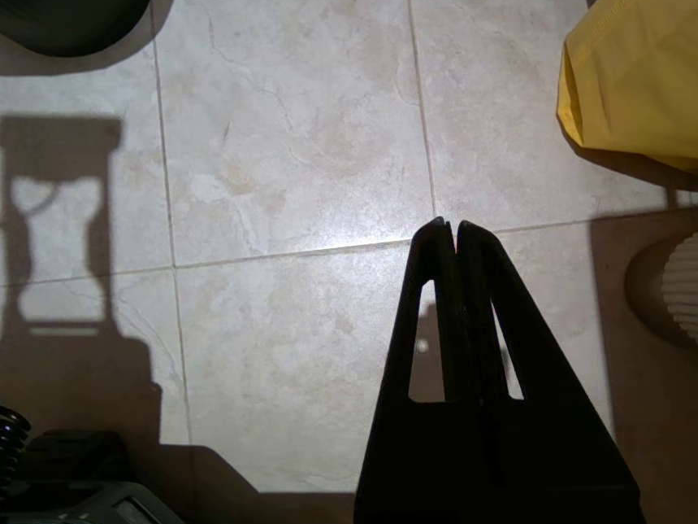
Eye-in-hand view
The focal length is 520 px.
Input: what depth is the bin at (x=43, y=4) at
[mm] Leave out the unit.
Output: 548
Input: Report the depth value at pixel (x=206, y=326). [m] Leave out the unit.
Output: 0.625
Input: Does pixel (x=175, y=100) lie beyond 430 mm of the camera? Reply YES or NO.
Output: YES.
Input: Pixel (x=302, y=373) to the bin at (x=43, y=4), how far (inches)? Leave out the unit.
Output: 17.8
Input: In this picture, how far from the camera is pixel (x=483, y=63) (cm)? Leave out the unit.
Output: 59.7
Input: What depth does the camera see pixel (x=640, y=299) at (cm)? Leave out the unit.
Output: 53.8
